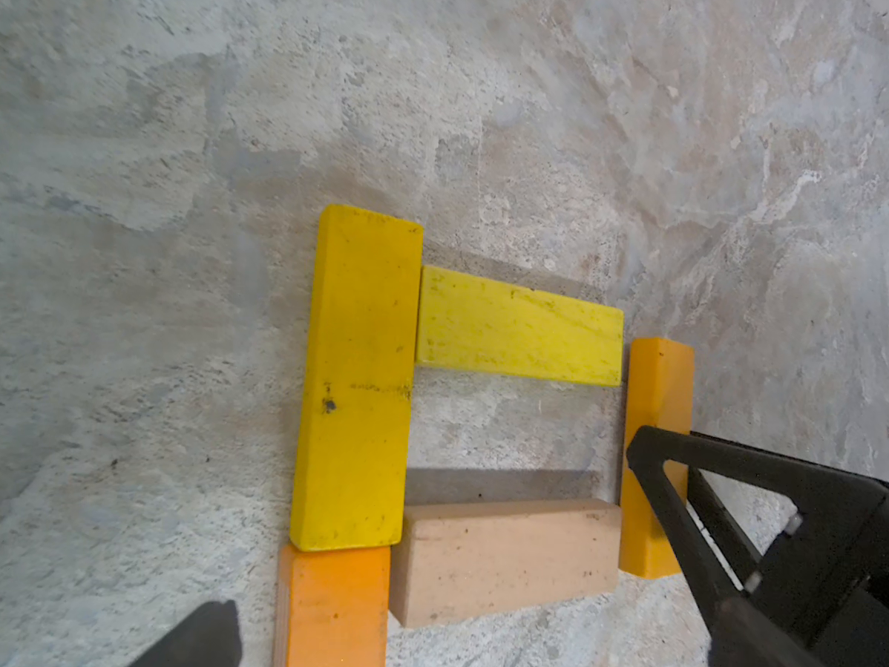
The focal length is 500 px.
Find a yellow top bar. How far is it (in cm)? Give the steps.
Pixel: (518, 334)
Edge pixels: (516, 376), (526, 288)
Size in the image = √((526 − 516)² + (376 − 288)²) = 89 px
Actual size ≈ 2.8 cm
Distance from the camera = focal length × actual size / size in the image = 500 × 2.8 / 89 = 15.7 cm
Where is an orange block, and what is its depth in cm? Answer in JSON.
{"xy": [660, 383], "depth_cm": 20.3}
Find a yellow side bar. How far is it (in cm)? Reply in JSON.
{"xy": [355, 375], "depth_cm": 13.8}
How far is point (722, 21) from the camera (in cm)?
26.3
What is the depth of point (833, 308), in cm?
31.3
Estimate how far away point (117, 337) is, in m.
0.122
